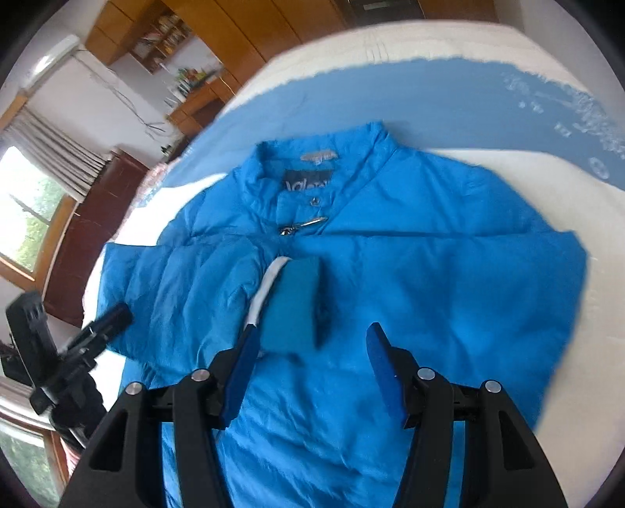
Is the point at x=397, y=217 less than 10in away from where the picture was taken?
yes
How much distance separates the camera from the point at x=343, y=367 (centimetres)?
about 13.9cm
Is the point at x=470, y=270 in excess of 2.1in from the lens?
yes
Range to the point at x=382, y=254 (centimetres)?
about 15.5cm
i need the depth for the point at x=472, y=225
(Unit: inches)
about 5.4in
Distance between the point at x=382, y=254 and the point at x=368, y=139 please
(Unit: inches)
about 5.0in
